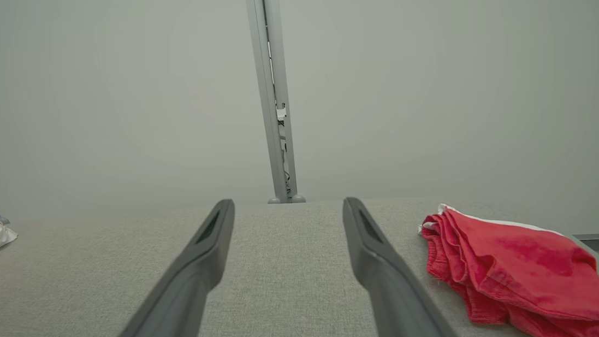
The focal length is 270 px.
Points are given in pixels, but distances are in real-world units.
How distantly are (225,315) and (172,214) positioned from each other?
27.6cm

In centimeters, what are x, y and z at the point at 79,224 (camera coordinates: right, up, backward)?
(-40.2, -10.4, -46.6)

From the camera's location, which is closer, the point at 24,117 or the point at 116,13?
the point at 116,13

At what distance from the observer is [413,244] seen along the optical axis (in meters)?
0.33

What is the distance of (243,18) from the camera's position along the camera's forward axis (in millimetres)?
604

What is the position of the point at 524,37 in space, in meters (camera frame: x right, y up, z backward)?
(0.495, 0.288, -0.591)

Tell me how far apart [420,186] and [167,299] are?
769 mm

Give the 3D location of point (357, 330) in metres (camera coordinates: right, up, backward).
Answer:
(0.047, -0.134, -0.226)

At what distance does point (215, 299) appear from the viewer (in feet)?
0.87

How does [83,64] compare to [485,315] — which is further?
[83,64]

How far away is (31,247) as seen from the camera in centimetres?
39.4

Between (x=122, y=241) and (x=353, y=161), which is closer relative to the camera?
(x=122, y=241)

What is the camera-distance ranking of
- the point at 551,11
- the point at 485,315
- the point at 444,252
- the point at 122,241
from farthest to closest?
the point at 551,11
the point at 122,241
the point at 444,252
the point at 485,315

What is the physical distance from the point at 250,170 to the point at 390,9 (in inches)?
20.20

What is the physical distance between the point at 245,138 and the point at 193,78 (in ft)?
0.65

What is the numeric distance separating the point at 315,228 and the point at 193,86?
0.50 m

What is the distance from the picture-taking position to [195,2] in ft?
1.94

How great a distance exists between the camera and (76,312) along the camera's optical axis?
0.854ft

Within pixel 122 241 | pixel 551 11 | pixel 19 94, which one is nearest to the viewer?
pixel 122 241

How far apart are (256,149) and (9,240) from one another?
1.692 ft

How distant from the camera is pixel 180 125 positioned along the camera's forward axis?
69.9 cm

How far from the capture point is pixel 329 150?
0.72 meters

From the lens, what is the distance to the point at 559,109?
640 mm
